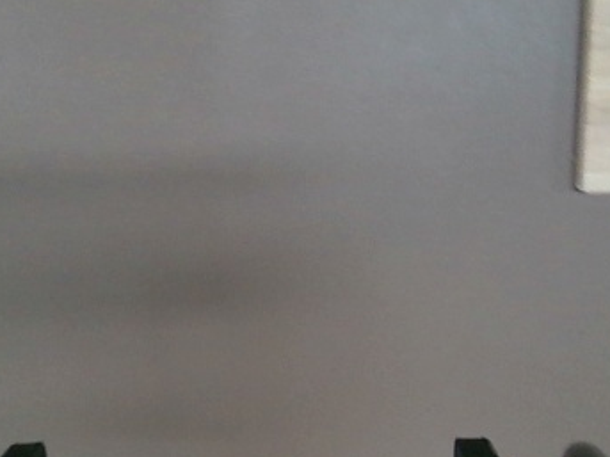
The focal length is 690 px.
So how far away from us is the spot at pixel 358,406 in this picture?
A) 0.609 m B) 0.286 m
A
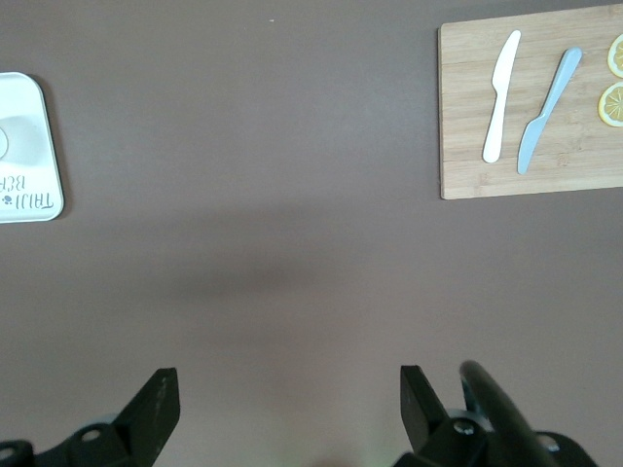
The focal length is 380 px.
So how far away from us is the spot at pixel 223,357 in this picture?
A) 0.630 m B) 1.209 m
A
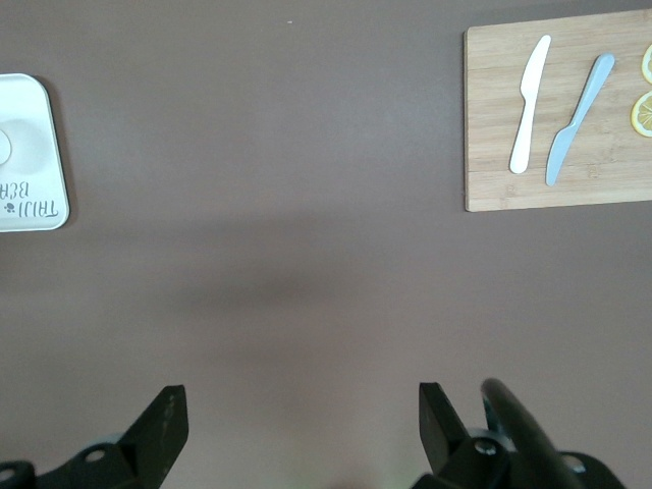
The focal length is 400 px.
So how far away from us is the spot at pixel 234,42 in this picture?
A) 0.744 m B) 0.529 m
B
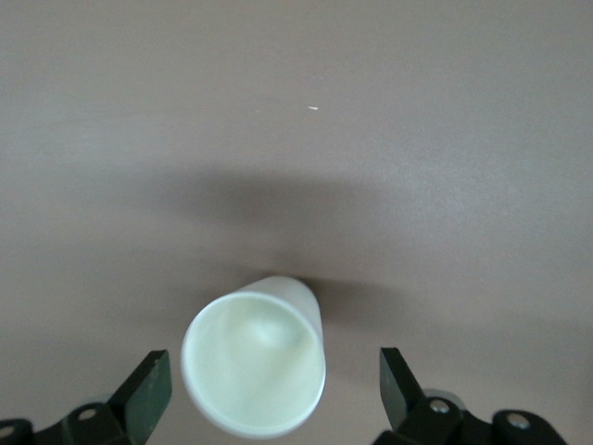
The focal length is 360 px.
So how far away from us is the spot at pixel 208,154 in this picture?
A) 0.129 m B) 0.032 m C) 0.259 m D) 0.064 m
C
